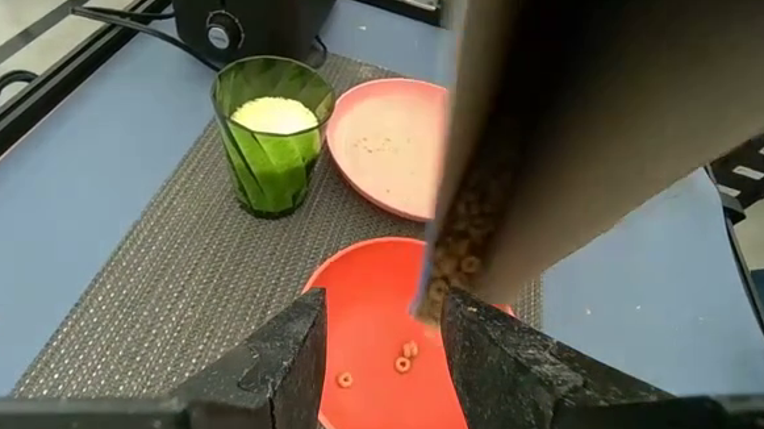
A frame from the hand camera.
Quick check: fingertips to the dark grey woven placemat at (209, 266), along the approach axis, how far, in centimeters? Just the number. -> 21.3
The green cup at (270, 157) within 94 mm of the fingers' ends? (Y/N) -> N.
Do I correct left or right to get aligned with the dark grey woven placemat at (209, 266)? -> left
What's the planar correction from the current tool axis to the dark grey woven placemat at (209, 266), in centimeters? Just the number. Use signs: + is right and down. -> -12.7, 8.9
